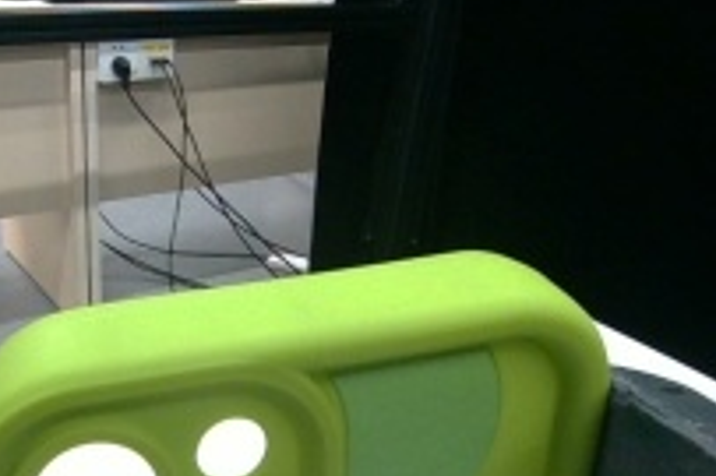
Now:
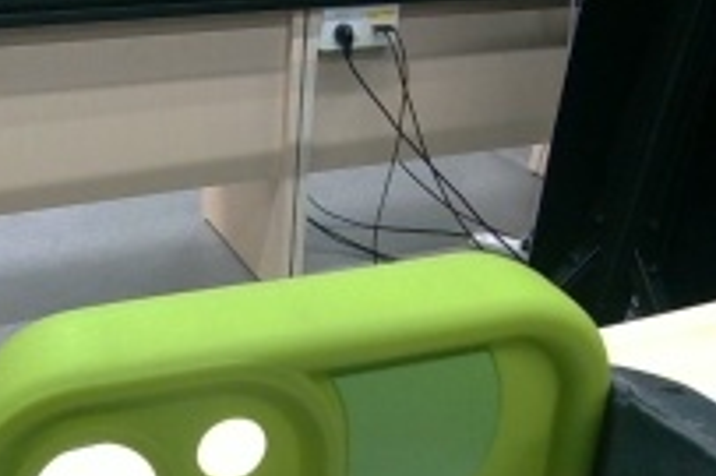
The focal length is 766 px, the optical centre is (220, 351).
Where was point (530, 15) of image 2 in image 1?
[297, 51]
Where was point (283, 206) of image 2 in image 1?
[77, 236]
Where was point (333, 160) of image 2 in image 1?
[122, 189]
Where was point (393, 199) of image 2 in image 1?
[183, 225]
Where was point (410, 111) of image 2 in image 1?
[192, 141]
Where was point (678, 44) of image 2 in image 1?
[415, 80]
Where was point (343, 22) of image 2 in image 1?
[120, 55]
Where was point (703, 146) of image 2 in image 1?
[446, 171]
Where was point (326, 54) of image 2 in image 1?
[105, 86]
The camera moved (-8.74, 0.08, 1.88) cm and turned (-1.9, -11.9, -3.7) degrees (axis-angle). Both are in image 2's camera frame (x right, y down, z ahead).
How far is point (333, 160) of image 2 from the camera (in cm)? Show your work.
Same point in image 1: (122, 189)
Lens distortion: small
Without the rotation = (122, 189) rotated by (1.9, 11.9, 3.7) degrees = (293, 162)
Disparity in x = 293 - 333 = -40 px
Pixels from centre = 293 - 220 = 73 px
Depth = (focal length * move right - pixels from centre * move ahead) / disparity = (766 * (-8.74) - 73 * 1.88) / (-40) = (-6694.84 - 137.24) / (-40) = -6832.08 / (-40) = 170.8 cm
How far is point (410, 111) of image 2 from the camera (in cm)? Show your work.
Same point in image 1: (192, 141)
Lens distortion: small
Without the rotation = (192, 141) rotated by (1.9, 11.9, 3.7) degrees = (368, 114)
Disparity in x = 368 - 410 = -42 px
Pixels from centre = 368 - 220 = 148 px
Depth = (focal length * move right - pixels from centre * move ahead) / disparity = (766 * (-8.74) - 148 * 1.88) / (-42) = (-6694.84 - 278.24) / (-42) = -6973.08 / (-42) = 166.0 cm
